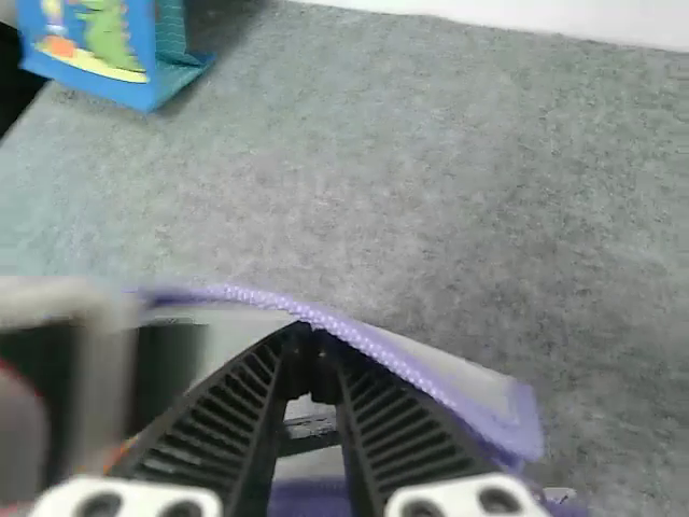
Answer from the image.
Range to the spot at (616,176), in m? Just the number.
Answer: 0.317
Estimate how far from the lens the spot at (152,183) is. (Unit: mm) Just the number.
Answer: 423
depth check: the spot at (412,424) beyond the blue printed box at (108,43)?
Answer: nope
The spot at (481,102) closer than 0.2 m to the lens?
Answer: nope
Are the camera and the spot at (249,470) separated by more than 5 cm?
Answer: yep
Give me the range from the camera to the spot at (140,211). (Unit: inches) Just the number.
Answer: 16.3
